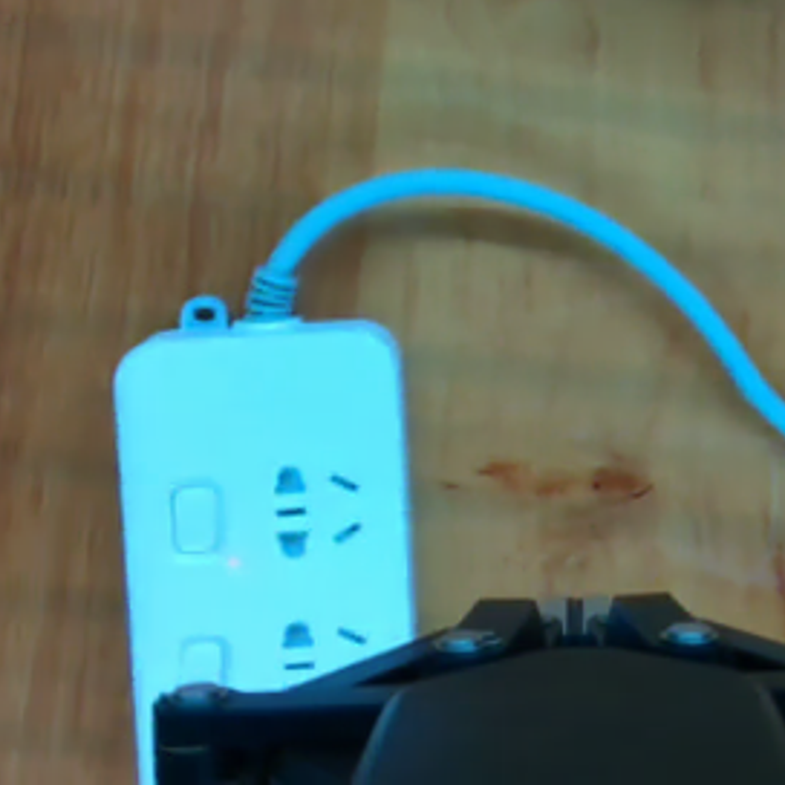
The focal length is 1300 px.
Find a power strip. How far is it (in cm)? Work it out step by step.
Position in the image: (264, 434)
Opposite edges: (124, 544), (409, 527)
Apparent span = √((409 − 124)² + (544 − 527)²) = 286 px
Real span ≈ 7.5 cm
Distance = focal length × real span / apparent span = 1300 × 7.5 / 286 = 34.1 cm
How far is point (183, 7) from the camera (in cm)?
36.9
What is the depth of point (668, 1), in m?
0.383
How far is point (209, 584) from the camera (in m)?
0.351
